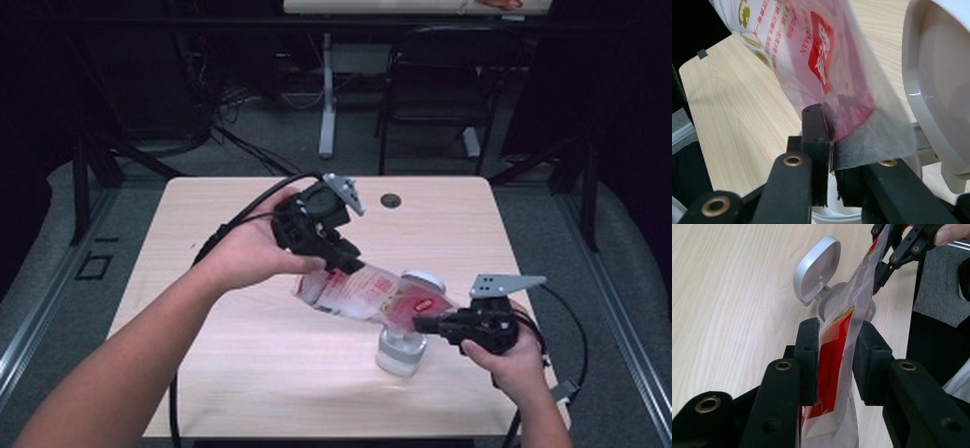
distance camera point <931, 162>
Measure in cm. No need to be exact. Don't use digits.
fourteen centimetres

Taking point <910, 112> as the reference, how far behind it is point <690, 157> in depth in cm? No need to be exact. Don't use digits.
fifteen centimetres

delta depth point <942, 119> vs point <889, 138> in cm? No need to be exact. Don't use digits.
six centimetres

